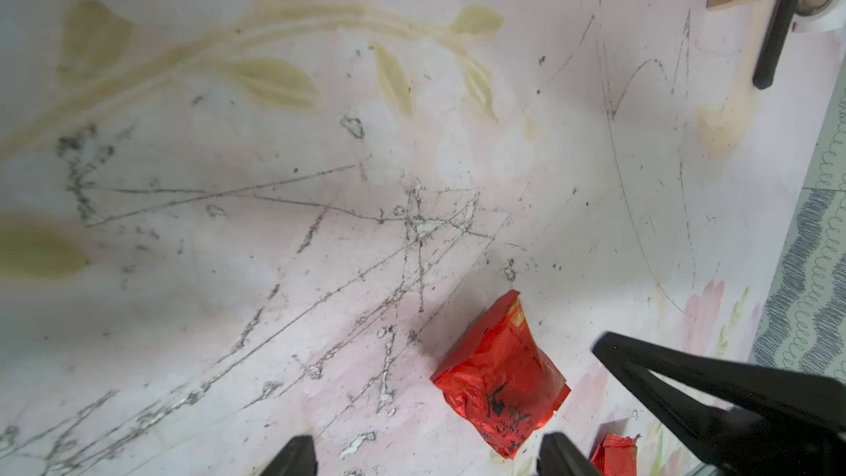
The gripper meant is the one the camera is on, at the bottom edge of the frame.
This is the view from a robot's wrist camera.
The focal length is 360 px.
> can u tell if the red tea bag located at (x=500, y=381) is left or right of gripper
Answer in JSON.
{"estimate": "right"}
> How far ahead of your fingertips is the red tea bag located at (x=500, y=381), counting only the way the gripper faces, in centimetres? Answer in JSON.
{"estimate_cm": 5.9}
